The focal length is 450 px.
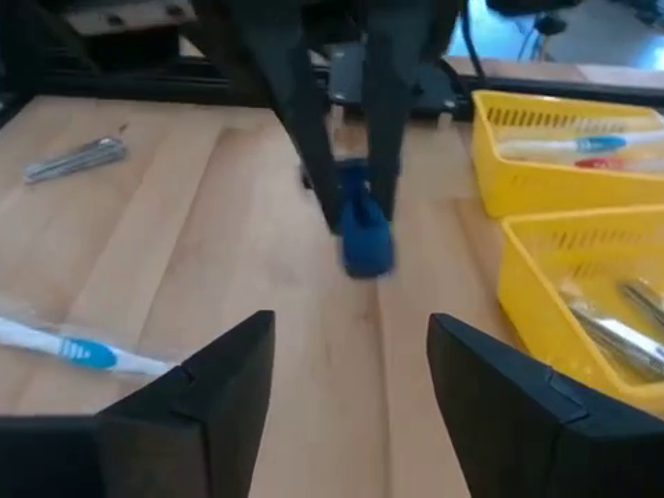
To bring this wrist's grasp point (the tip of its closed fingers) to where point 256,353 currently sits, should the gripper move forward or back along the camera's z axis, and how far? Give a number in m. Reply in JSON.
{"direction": "back", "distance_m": 0.027}

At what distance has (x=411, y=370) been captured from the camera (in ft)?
0.817

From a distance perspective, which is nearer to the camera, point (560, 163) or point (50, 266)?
point (50, 266)

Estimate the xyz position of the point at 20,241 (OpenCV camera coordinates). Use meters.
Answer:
(-0.211, -0.005, 0.296)

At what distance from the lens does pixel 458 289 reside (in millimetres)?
295

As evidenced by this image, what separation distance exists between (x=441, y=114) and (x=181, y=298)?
307 mm

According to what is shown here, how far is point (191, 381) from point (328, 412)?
6.77 inches

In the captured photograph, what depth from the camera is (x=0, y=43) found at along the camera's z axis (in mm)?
401

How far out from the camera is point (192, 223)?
12.67 inches

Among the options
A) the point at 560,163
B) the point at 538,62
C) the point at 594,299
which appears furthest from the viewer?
the point at 538,62

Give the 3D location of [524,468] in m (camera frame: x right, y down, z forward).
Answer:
(0.029, 0.033, 0.067)

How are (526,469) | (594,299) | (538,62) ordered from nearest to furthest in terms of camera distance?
1. (526,469)
2. (594,299)
3. (538,62)

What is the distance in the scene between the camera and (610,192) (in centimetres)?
31.4

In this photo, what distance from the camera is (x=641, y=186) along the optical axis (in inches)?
12.09

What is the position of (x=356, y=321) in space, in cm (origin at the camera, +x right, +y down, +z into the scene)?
(1.4, 4.3, 27.0)

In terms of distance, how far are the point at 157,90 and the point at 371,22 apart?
0.382 m

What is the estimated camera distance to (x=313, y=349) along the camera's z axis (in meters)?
0.254

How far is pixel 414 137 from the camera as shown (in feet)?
1.421

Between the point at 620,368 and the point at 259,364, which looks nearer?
the point at 259,364

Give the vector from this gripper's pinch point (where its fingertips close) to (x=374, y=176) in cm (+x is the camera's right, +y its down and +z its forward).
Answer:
(0.4, -3.9, 1.6)

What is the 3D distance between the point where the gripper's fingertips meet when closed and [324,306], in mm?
169

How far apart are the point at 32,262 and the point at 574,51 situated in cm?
348.5

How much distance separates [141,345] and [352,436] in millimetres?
124

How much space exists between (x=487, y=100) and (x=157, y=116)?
30.3 cm

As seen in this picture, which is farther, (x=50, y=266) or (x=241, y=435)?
(x=50, y=266)

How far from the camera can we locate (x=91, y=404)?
0.720 feet

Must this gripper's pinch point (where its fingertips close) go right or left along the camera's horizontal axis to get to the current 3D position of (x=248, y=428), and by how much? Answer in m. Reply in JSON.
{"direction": "left", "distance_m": 0.022}
